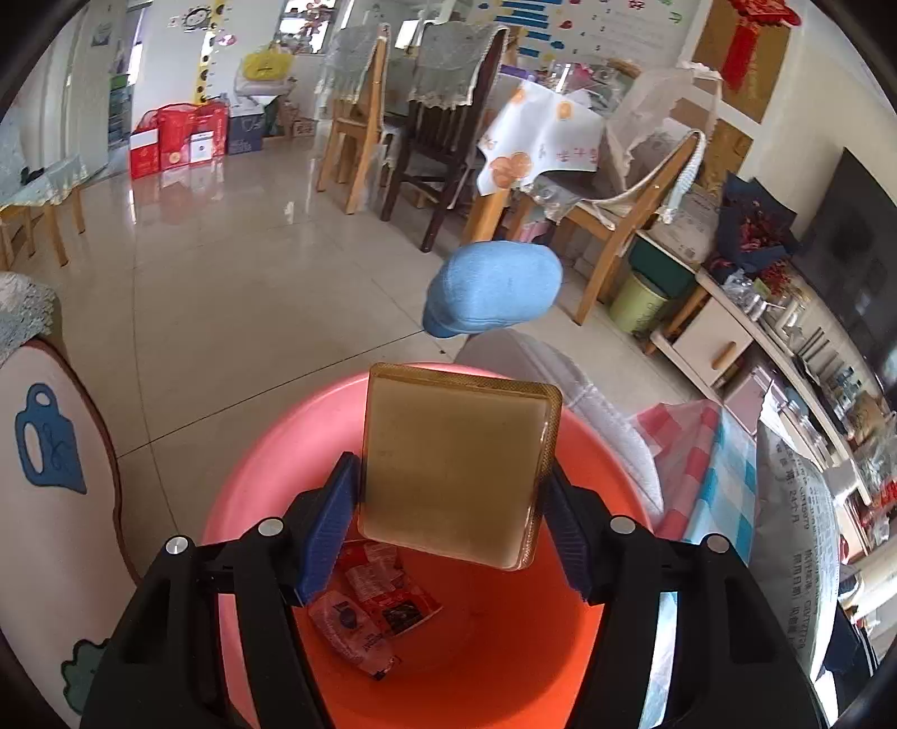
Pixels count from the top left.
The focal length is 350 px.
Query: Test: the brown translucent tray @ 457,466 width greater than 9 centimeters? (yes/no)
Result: No.
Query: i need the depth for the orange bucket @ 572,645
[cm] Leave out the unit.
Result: 15.4
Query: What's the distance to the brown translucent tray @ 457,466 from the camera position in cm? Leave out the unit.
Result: 9.8
